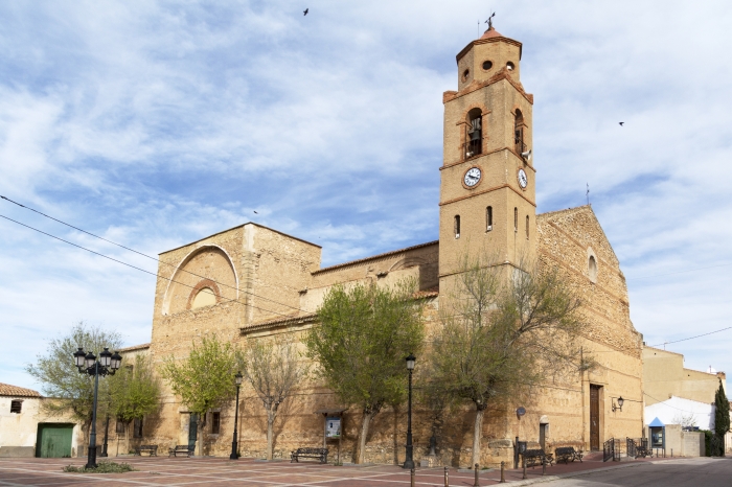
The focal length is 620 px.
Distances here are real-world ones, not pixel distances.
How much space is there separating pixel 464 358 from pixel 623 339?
16.9m

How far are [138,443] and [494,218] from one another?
2661 cm

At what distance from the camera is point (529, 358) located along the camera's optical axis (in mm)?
21625

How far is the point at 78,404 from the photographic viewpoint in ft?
112

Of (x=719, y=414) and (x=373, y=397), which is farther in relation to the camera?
(x=719, y=414)

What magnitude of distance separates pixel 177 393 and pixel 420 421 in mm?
15020

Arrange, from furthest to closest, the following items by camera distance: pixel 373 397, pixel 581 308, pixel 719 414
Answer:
pixel 719 414, pixel 581 308, pixel 373 397

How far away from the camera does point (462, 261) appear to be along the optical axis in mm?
24391

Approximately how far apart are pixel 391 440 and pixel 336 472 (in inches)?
181

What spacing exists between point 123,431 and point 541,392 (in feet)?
87.7

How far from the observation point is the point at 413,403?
24609 millimetres

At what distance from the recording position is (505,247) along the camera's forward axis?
2341 cm

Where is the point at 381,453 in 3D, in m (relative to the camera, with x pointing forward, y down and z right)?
(25.31, 8.54, 0.62)

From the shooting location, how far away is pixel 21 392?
33.4 metres

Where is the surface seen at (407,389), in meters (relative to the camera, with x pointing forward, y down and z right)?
(22.84, 5.36, 1.52)

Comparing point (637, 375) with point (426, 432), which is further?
point (637, 375)

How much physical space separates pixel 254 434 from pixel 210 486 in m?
15.4

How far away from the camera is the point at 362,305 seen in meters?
24.3

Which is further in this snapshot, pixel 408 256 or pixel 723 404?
pixel 723 404

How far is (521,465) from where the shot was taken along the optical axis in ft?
73.7

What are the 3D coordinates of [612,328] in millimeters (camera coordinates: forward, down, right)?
(32312, 4430, 12801)

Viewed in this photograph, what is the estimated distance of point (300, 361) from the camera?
29969 millimetres

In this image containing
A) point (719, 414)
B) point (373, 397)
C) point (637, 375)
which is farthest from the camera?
point (719, 414)
